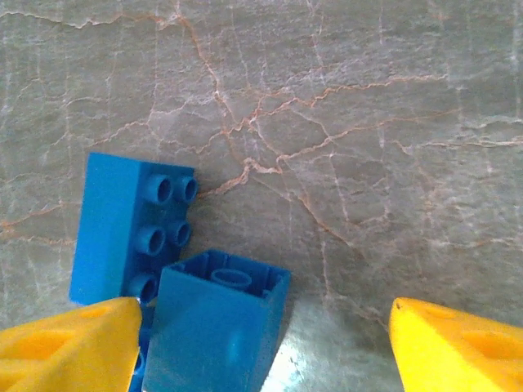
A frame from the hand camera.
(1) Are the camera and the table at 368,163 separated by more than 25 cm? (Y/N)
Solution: N
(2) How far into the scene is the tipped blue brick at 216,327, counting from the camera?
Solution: Seen from the camera, the tipped blue brick at 216,327 lies at a depth of 8.4 cm.
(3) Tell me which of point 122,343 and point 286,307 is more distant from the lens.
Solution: Ranking point 122,343 and point 286,307 by depth, the farther comes out as point 286,307.
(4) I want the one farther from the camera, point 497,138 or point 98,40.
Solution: Of point 497,138 and point 98,40, the more remote from the camera is point 98,40.
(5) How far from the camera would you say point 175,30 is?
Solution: In camera coordinates, point 175,30 has a depth of 12.3 cm.
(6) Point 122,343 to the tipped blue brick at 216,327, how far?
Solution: The estimated distance from the tipped blue brick at 216,327 to point 122,343 is 2.4 cm.
